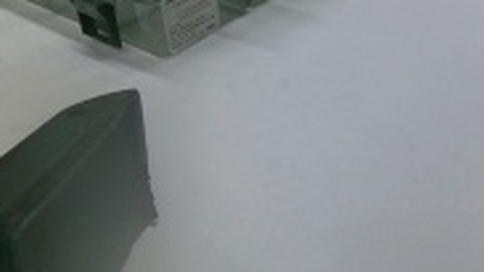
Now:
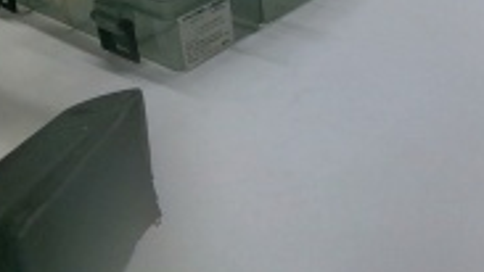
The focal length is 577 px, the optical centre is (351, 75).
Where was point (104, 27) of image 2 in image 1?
[84, 11]
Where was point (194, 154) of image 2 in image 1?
[177, 144]
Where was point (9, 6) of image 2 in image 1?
out of view
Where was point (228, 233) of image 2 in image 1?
[212, 228]
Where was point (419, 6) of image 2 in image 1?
out of view
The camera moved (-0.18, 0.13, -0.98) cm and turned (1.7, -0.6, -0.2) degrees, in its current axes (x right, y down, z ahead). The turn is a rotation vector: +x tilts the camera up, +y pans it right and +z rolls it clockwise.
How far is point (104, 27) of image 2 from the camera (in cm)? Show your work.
Match in image 1: (84, 11)
Lens distortion: small
Corrected for the turn = (84, 11) rotated by (-1.7, 0.6, 0.2) degrees = (92, 28)
Shift in x = 92 - 104 = -12 px
Pixels from centre = 92 - 351 = -259 px
Depth = (focal length * move right - pixels from centre * move ahead) / shift = (577 * (-0.18) - (-259) * (-0.98)) / (-12) = (-103.86 - 253.82) / (-12) = -357.68 / (-12) = 29.8 cm
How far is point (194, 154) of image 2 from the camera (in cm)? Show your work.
Match in image 1: (177, 144)
Lens distortion: small
Corrected for the turn = (177, 144) rotated by (-1.7, 0.6, 0.2) degrees = (183, 161)
Shift in x = 183 - 194 = -11 px
Pixels from centre = 183 - 351 = -168 px
Depth = (focal length * move right - pixels from centre * move ahead) / shift = (577 * (-0.18) - (-168) * (-0.98)) / (-11) = (-103.86 - 164.64) / (-11) = -268.5 / (-11) = 24.4 cm
